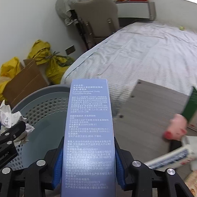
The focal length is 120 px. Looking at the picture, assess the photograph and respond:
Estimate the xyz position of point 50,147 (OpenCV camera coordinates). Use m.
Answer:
(-0.181, 0.182, 0.397)

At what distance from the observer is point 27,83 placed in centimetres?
87.1

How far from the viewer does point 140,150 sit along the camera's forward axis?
0.559 ft

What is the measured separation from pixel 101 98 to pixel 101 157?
60 mm

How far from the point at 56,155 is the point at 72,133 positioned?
2.5 centimetres

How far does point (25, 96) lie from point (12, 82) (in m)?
0.191

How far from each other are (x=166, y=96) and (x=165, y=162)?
149 millimetres

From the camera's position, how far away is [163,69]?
441 mm

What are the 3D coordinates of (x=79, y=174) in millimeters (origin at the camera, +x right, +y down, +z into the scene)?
(-14, 57, 76)

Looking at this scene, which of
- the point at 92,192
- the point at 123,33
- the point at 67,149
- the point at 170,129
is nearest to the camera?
the point at 92,192

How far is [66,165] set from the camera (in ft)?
0.261

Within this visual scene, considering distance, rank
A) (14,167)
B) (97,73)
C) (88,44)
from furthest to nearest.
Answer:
(88,44), (97,73), (14,167)

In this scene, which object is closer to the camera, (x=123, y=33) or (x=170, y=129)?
(x=170, y=129)

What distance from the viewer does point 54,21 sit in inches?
46.20

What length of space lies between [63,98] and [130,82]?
0.243 m

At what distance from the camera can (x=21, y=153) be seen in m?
0.257

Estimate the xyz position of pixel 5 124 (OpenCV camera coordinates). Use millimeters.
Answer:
(-155, 40, 152)

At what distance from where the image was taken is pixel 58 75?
1223 mm

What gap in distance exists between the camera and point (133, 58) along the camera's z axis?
1.766 feet

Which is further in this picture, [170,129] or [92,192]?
[170,129]

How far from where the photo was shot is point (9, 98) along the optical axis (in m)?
0.743

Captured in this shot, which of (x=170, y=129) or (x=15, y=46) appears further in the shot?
(x=15, y=46)

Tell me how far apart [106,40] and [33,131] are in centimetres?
78.9
